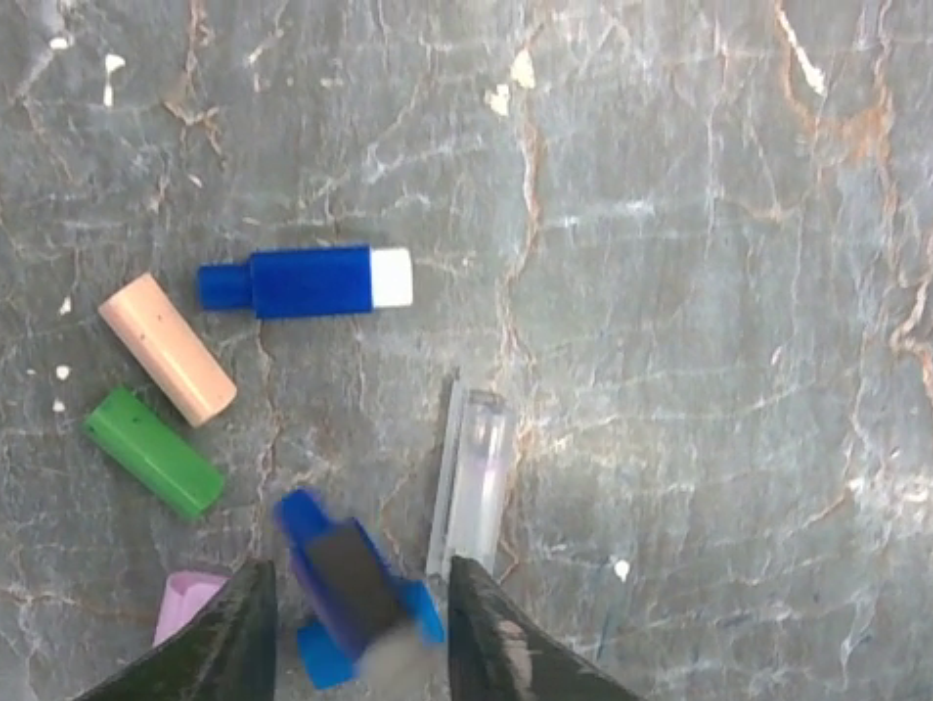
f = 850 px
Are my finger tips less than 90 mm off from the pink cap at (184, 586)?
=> yes
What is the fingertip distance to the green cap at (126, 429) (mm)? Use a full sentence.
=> Measured at the fingertips, my distance to the green cap at (126, 429) is 58 mm.
